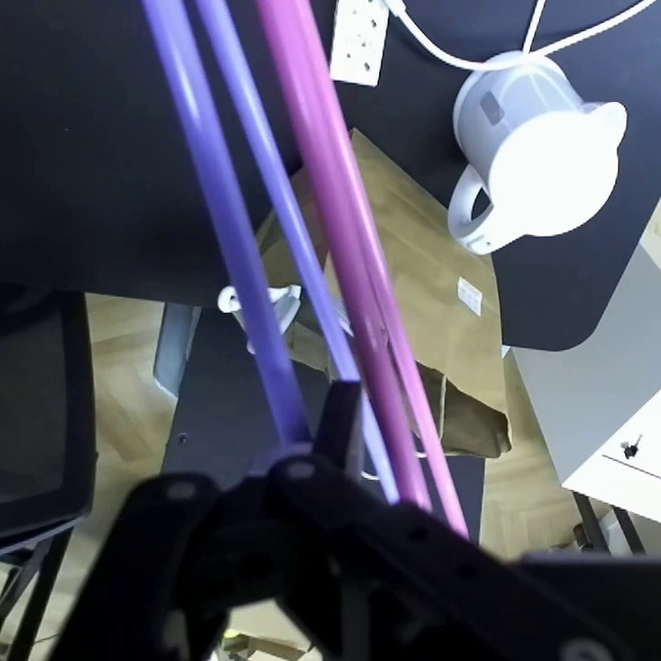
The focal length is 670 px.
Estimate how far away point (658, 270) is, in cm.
148.2
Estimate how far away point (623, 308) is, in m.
1.533
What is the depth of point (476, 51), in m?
0.724
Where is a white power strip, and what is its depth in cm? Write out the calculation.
Location: (349, 70)
Endpoints: (333, 38), (384, 44)
Apparent size = √((384 − 333)² + (44 − 38)²) = 51 px
Physical size ≈ 5.0 cm
Distance from the camera = focal length × physical size / apparent size = 670 × 5.0 / 51 = 65.7 cm
